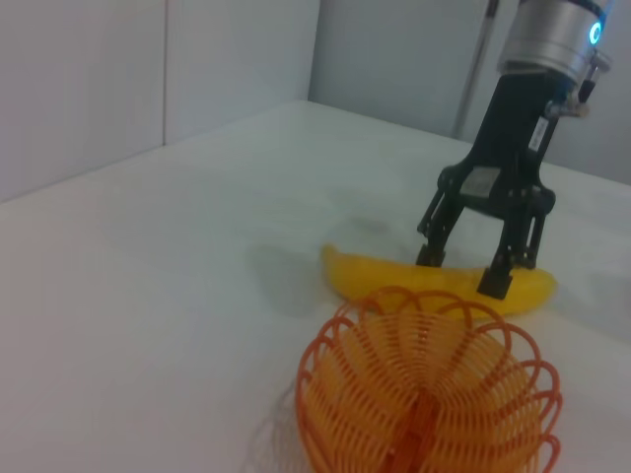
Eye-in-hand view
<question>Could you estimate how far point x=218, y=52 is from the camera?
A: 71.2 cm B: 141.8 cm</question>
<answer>A: 71.2 cm</answer>
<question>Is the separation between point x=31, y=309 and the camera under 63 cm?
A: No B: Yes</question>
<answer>B: Yes</answer>
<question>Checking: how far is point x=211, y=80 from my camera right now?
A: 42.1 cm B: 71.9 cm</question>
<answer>B: 71.9 cm</answer>
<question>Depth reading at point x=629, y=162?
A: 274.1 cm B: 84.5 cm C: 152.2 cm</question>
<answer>B: 84.5 cm</answer>
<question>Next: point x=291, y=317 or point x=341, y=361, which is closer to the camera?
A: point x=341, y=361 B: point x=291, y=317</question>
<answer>A: point x=341, y=361</answer>
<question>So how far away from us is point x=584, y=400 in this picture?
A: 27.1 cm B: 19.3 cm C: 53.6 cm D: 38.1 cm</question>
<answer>D: 38.1 cm</answer>
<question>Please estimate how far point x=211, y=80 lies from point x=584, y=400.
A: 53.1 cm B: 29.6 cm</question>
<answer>A: 53.1 cm</answer>
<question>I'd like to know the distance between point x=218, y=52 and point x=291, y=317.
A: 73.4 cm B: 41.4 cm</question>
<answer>B: 41.4 cm</answer>
